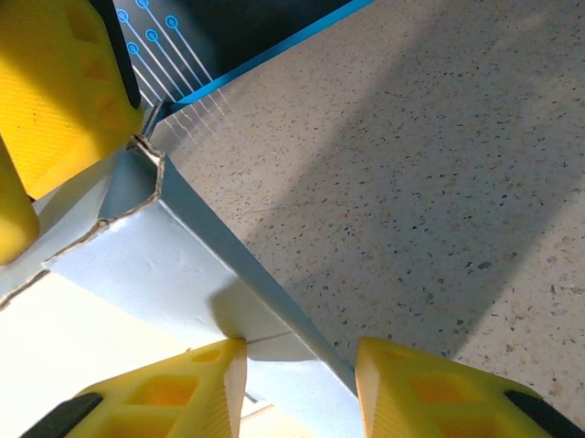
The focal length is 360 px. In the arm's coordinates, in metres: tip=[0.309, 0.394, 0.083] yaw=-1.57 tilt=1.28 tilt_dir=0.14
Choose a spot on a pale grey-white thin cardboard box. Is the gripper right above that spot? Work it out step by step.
Pale grey-white thin cardboard box: at (155, 265)
Where the gripper would land: (299, 355)
Error right in the image ≈ -0.009 m
Error up in the image ≈ 0.001 m
Image right, in the arm's axes = (cos(yaw), sin(yaw)) = (cos(-1.57), sin(-1.57)) = (0.001, -1.000)
Image up, in the arm's axes = (-sin(yaw), cos(yaw)) = (1.000, 0.001)
Move = error right · image right + error up · image up = -0.009 · (0.001, -1.000) + 0.001 · (1.000, 0.001) = (0.001, 0.009) m
Target = tip + move = (0.309, 0.394) + (0.001, 0.009) = (0.310, 0.403) m
Distance to move = √(0.001² + 0.009²) = 0.009 m
Lined up (within 0.02 m)? 0.009 < 0.02, so yes
